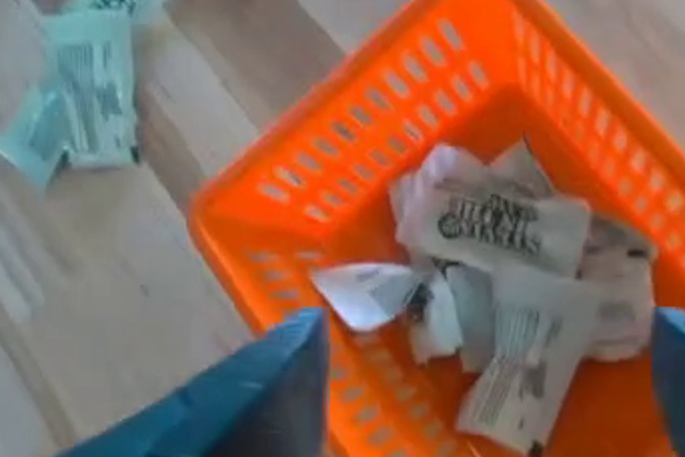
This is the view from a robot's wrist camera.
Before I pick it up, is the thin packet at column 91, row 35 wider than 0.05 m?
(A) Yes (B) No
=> (B) No
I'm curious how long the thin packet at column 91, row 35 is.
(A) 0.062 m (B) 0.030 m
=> (A) 0.062 m
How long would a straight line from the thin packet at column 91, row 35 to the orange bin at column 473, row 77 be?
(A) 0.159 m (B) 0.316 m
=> (A) 0.159 m
